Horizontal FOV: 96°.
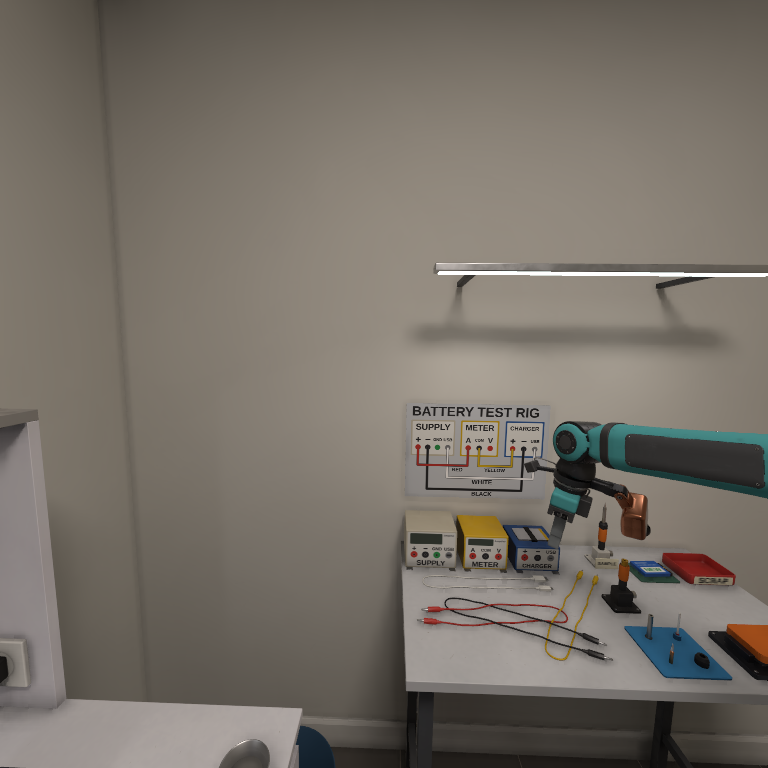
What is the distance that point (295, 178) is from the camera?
1.004 metres

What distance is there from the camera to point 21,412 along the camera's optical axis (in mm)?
526

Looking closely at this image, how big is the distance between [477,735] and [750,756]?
913 millimetres

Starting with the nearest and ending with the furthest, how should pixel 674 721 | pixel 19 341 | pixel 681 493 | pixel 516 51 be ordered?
pixel 19 341 → pixel 516 51 → pixel 681 493 → pixel 674 721

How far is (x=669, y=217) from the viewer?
0.988 meters

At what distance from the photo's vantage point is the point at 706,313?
1015 mm

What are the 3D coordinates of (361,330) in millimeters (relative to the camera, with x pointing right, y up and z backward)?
(-68, 163, -1048)

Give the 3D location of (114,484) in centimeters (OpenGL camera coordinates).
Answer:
(-82.5, -30.7, -105.3)

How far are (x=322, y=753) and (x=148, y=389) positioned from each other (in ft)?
3.873

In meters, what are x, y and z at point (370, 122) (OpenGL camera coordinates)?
(-0.039, 0.746, -0.982)

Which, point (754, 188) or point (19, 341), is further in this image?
point (754, 188)

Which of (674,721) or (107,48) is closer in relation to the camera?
(107,48)

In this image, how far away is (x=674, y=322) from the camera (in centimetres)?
102.0

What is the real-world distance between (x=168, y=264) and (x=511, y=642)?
1335 mm

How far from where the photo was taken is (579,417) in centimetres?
105.9

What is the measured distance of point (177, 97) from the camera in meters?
0.989

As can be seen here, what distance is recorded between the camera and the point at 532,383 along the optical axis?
1.051 metres

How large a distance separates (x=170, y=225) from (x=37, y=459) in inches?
30.22

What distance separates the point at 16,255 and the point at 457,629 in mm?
1291

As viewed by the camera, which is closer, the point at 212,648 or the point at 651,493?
the point at 651,493

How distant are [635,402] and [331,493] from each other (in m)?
0.983

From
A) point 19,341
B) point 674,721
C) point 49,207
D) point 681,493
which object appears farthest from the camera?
point 674,721

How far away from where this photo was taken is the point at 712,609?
0.835 meters
